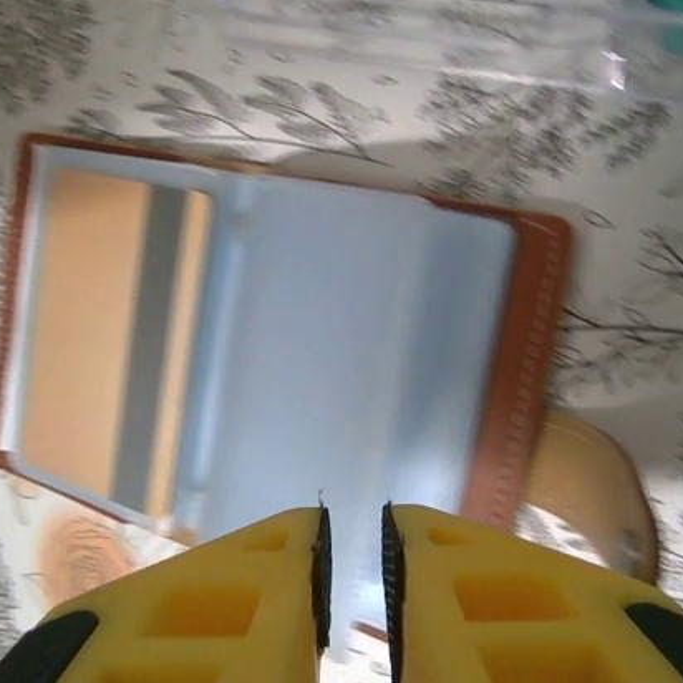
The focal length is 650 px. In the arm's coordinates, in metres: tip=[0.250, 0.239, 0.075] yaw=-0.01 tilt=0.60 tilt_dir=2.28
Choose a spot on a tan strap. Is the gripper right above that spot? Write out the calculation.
Tan strap: at (582, 474)
Where the gripper would land: (458, 446)
Gap right in the picture ≈ 0.026 m
Gap up in the picture ≈ -0.005 m
Picture right, in the arm's axes = (cos(yaw), sin(yaw)) = (cos(-0.01), sin(-0.01)) = (1.000, -0.010)
Picture up, in the arm's axes = (-sin(yaw), cos(yaw)) = (0.010, 1.000)
Move = gap right × picture right + gap up × picture up = 0.026 × (1.000, -0.010) + (-0.005) × (0.010, 1.000) = (0.026, -0.005) m
Target = tip + move = (0.250, 0.239) + (0.026, -0.005) = (0.276, 0.234) m
Length of the move = √(0.026² + (-0.005)²) = 0.026 m
Lined up (within 0.02 m)? 0.026 ≥ 0.02, so no
